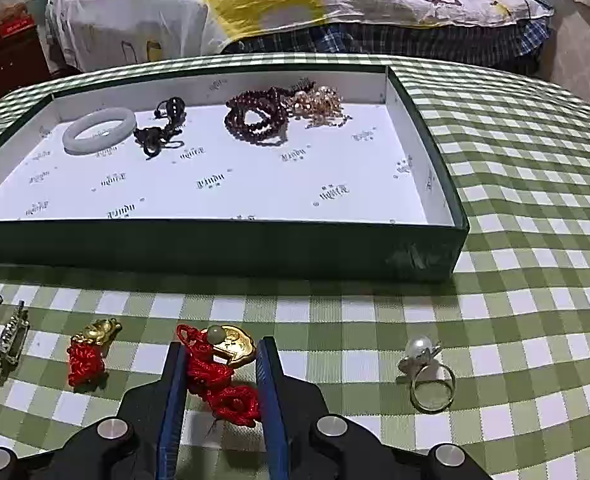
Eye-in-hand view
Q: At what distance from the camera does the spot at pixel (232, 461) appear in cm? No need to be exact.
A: 12
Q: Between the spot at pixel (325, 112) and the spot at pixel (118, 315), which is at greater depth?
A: spot at pixel (325, 112)
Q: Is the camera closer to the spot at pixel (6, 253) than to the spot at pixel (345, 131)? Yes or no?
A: yes
